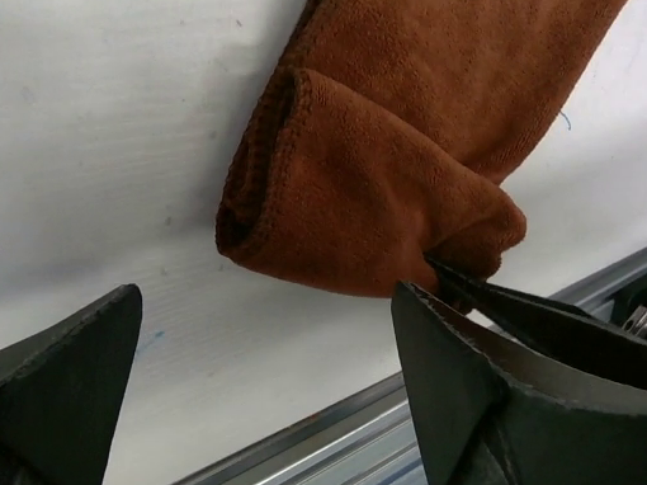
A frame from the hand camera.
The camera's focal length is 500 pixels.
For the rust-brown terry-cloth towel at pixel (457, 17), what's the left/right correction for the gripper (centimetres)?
right 7.6 centimetres
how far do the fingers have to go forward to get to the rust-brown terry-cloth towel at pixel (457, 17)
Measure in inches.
4.4 inches
